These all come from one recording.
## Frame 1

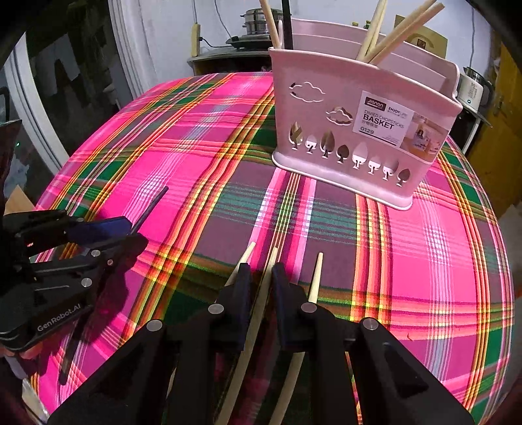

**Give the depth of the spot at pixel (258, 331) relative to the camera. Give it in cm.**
Approximately 10.5 cm

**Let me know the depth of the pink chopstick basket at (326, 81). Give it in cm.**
Approximately 10.5 cm

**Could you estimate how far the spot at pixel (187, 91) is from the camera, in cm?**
Approximately 35.9 cm

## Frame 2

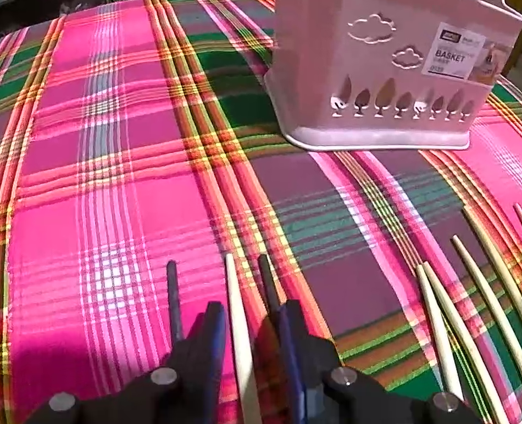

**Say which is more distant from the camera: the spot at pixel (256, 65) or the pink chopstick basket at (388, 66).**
The spot at pixel (256, 65)

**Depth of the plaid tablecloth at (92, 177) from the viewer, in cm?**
Approximately 17.0 cm

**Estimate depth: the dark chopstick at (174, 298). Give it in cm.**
Approximately 13.2 cm

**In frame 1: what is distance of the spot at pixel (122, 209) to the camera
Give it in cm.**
Approximately 16.8 cm

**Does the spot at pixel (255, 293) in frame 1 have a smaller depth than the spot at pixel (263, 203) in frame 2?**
Yes

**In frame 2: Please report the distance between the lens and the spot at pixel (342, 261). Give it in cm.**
Approximately 14.9 cm

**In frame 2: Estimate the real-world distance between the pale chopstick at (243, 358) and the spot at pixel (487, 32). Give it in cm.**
Approximately 20.9 cm

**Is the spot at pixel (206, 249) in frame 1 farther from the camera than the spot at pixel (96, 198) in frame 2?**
No

